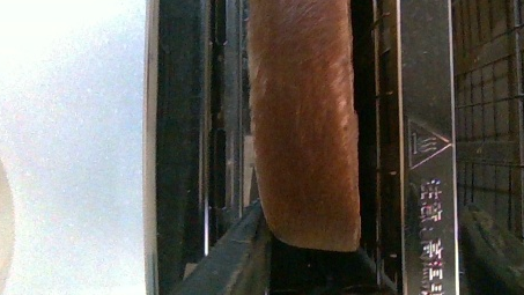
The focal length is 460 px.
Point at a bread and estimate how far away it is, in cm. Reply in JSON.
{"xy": [300, 41], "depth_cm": 8.3}
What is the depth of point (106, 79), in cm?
30.8
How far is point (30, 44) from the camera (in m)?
0.304
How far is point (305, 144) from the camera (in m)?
0.083
